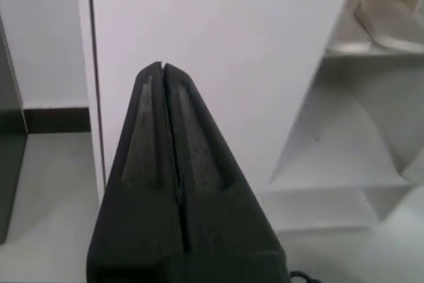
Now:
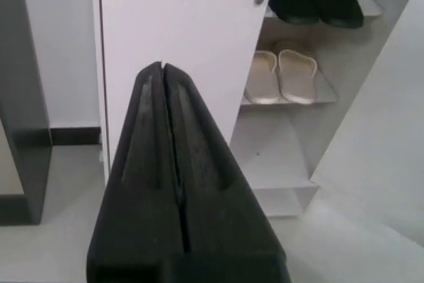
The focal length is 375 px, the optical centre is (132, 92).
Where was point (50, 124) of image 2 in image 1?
[24, 103]
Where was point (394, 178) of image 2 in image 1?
out of view
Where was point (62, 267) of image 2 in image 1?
out of view
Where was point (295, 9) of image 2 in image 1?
out of view
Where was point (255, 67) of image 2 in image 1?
hidden
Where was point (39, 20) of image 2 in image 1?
out of view
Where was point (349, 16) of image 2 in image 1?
out of view
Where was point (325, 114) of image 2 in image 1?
out of view
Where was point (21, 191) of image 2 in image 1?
out of view
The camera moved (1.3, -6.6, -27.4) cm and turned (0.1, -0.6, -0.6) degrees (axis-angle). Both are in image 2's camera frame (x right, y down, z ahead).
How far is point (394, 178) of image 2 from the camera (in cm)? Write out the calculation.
Match in image 1: out of view, so can't triangulate
Estimated depth ≈ 70.2 cm
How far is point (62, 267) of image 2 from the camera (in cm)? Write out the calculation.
Match in image 1: out of view, so can't triangulate
Estimated depth ≈ 83.5 cm
